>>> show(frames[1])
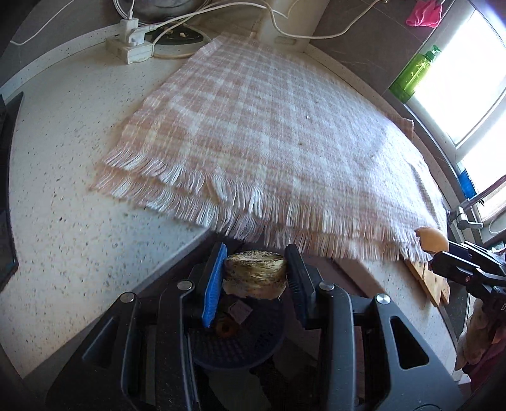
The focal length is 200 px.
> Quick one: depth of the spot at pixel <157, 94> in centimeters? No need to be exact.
Around 19 cm.
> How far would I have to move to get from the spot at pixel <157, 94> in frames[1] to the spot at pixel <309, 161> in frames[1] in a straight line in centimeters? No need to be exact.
About 20 cm, straight-line.
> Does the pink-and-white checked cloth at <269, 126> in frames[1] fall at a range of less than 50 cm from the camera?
Yep
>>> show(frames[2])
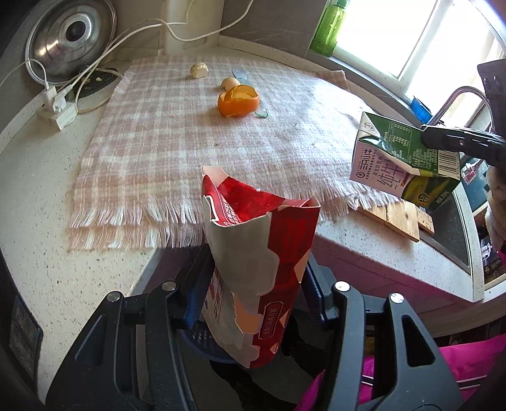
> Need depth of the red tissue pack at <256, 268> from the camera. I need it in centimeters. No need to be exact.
Approximately 7 cm.
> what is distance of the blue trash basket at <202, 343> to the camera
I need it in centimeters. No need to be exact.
About 35 cm from the camera.
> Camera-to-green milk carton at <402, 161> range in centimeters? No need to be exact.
That's 12 cm.
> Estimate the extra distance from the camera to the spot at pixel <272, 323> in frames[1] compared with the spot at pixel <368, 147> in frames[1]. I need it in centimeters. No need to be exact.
Just about 10 cm.
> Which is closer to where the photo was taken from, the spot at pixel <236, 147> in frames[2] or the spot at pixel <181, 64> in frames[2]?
The spot at pixel <236, 147> in frames[2], I think.
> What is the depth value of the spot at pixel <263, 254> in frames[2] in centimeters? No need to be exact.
Roughly 7 cm.
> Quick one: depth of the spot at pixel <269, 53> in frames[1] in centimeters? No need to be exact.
Somewhere near 38 cm.
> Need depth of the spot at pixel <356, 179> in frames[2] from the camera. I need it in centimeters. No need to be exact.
It's roughly 17 cm from the lens.
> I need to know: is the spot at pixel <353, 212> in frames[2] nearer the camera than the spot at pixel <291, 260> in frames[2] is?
Nope
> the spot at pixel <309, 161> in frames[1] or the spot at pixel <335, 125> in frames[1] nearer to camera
The spot at pixel <309, 161> in frames[1] sits closer.
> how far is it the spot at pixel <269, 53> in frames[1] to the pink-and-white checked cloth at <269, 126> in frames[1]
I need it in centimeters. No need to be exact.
Best guess: 32 cm.
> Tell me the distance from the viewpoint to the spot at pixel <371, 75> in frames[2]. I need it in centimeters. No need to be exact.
The camera is 54 cm from the spot at pixel <371, 75> in frames[2].
